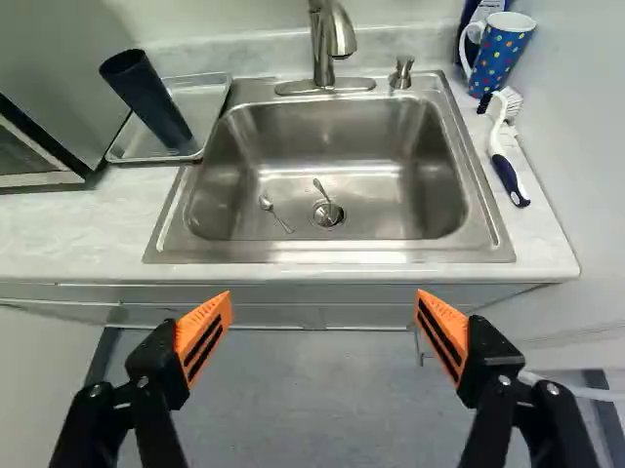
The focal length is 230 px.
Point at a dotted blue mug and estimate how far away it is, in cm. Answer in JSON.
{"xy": [506, 31], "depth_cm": 41.4}
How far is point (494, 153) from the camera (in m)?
0.444
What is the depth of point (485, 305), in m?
0.540
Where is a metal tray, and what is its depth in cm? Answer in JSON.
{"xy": [198, 95], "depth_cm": 63.3}
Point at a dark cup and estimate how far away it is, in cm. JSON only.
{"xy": [129, 72], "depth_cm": 38.8}
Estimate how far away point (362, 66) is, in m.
0.625
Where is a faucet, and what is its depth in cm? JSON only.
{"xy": [333, 34], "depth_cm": 35.0}
